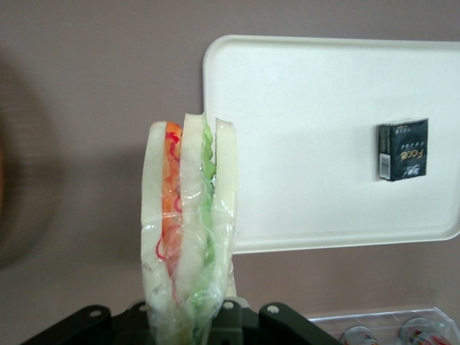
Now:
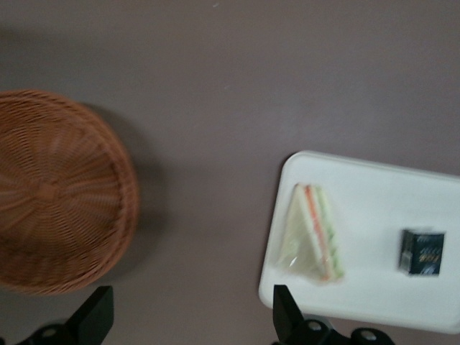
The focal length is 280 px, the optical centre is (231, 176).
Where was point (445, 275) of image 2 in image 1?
[434, 173]
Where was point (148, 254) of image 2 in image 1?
[49, 216]
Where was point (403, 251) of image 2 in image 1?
[380, 153]
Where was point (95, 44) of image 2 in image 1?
out of view
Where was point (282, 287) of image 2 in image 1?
on the gripper
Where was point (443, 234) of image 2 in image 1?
[426, 120]
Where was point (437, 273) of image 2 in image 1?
[423, 173]
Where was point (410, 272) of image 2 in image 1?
[390, 180]
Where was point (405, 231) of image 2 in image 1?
[379, 127]
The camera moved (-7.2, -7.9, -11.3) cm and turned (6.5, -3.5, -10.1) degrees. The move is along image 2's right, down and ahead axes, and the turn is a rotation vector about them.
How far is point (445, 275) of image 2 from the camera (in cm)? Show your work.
Same point in image 1: (434, 173)
Lens distortion: small
Corrected for the turn = (434, 173) rotated by (-6.5, 3.5, 10.1) degrees = (458, 245)
Parallax in y = 245 - 275 = -30 px
Pixels from centre = 245 - 176 = 69 px
Depth = (focal length × move down - pixels from centre × move ahead) / parallax = (280 × (-7.9) - 69 × (-11.3)) / (-30) = (-2212 - (-779.7)) / (-30) = -1432.3 / (-30) = 47.7 cm
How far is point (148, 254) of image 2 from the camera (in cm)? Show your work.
Same point in image 1: (49, 216)
Lens distortion: small
Corrected for the turn = (49, 216) rotated by (-6.5, 3.5, 10.1) degrees = (63, 216)
Parallax in x = 63 - 148 = -85 px
Pixels from centre = 63 - 231 = -168 px
Depth = (focal length × move right - pixels from centre × move ahead) / parallax = (280 × (-7.2) - (-168) × (-11.3)) / (-85) = (-2016 - 1898.4) / (-85) = -3914.4 / (-85) = 46.1 cm
